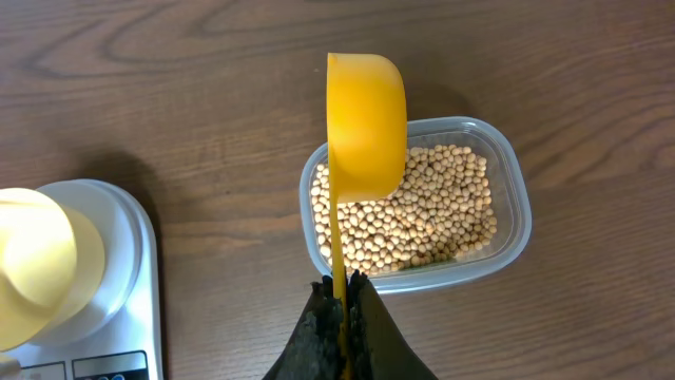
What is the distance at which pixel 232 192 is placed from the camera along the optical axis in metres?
0.335

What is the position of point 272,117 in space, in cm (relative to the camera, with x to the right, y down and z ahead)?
(-6.3, -7.2, 34.9)

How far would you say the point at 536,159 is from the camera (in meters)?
0.321

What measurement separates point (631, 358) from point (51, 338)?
19.09 inches

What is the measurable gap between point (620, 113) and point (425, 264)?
253 millimetres

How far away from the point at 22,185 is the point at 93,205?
12.6 centimetres

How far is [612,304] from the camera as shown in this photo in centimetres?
28.8

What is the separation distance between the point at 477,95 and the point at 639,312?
234 millimetres

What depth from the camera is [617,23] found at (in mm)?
348

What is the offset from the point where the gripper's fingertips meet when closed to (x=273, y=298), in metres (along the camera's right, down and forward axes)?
(-0.055, 0.066, 0.217)

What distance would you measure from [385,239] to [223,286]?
163mm

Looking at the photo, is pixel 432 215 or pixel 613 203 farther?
pixel 613 203

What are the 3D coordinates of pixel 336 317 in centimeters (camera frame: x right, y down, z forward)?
(0.1, 2.9, 7.8)

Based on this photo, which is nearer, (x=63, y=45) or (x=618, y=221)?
(x=618, y=221)

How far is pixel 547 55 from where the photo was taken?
0.344m

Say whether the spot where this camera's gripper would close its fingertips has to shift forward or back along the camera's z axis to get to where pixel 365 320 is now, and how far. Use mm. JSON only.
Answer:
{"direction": "back", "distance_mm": 25}

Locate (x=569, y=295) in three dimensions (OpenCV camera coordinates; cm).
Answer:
(20.3, 9.2, 29.3)

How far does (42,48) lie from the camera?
0.389 m

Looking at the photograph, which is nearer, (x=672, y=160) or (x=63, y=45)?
(x=672, y=160)

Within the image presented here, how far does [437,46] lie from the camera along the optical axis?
0.354m

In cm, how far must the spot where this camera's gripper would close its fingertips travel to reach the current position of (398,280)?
15.3

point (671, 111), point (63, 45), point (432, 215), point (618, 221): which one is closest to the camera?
point (432, 215)

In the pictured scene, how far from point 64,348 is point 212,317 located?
0.412ft

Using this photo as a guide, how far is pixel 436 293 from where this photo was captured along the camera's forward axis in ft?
0.991

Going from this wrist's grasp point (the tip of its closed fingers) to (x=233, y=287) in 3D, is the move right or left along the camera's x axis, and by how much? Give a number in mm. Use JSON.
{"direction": "left", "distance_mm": 93}

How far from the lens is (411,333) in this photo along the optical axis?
297 millimetres

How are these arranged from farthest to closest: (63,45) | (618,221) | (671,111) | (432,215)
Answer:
(63,45)
(671,111)
(618,221)
(432,215)
